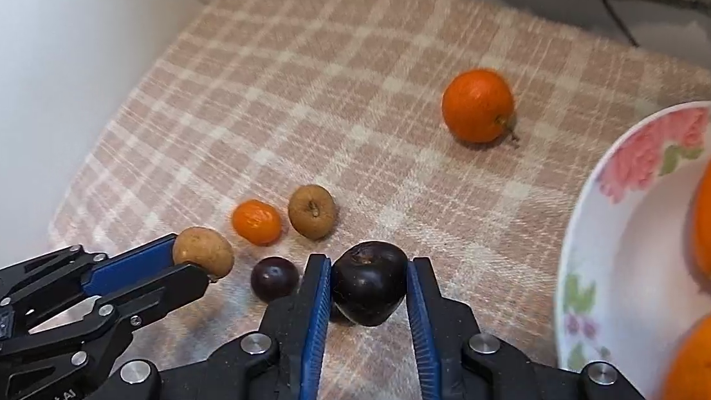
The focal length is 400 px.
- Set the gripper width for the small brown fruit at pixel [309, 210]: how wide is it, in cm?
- 2.7 centimetres.
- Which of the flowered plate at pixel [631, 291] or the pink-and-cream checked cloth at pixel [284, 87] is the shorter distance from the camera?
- The flowered plate.
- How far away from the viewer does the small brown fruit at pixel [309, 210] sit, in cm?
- 19.6 centimetres.
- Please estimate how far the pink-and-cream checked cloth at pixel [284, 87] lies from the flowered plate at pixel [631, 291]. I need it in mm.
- 244 millimetres.
